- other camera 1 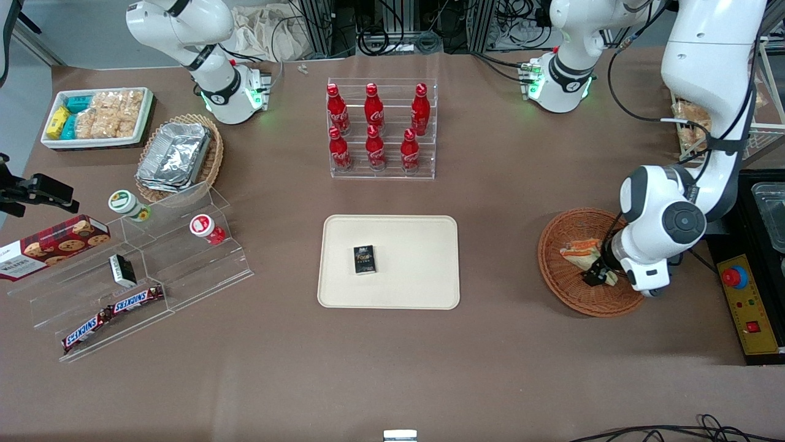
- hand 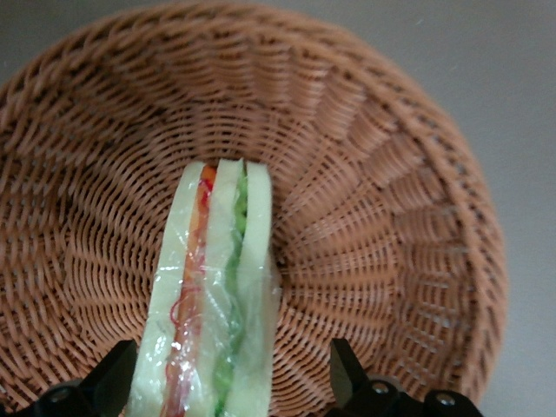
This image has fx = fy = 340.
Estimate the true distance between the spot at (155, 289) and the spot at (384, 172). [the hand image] 13.2 centimeters.
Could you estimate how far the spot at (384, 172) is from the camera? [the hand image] 18.2 centimeters.
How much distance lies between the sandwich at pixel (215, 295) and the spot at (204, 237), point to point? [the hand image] 2.9 centimeters.
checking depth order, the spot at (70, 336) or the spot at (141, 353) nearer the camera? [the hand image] The spot at (141, 353).
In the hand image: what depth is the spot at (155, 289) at 16.3 centimeters.
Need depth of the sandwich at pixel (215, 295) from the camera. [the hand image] 16.1 centimeters.
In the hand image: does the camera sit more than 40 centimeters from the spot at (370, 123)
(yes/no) No.
